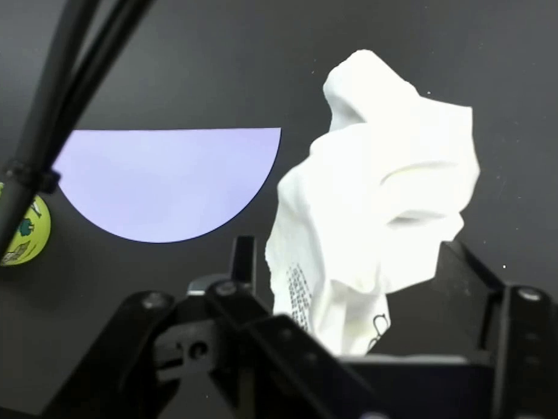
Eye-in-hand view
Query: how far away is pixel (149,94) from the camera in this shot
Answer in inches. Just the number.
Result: 18.7
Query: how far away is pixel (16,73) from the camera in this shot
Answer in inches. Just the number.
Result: 19.1
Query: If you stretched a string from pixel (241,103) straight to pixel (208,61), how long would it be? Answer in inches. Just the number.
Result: 2.3
